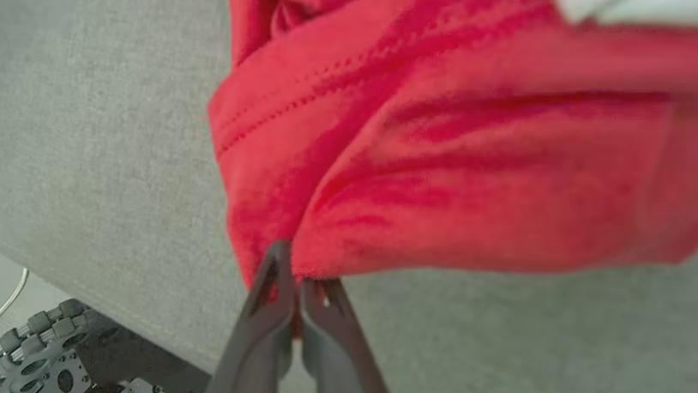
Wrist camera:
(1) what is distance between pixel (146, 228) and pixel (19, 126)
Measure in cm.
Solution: around 9.6 cm
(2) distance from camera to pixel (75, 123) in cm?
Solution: around 17.2 cm
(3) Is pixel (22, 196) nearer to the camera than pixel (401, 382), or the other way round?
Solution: pixel (401, 382)
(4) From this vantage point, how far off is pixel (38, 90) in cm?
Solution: around 18.1 cm
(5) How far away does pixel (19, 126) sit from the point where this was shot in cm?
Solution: around 18.6 cm
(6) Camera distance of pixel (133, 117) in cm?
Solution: around 16.1 cm
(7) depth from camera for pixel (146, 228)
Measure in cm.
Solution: around 16.0 cm
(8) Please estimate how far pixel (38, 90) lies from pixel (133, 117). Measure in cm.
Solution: around 6.4 cm
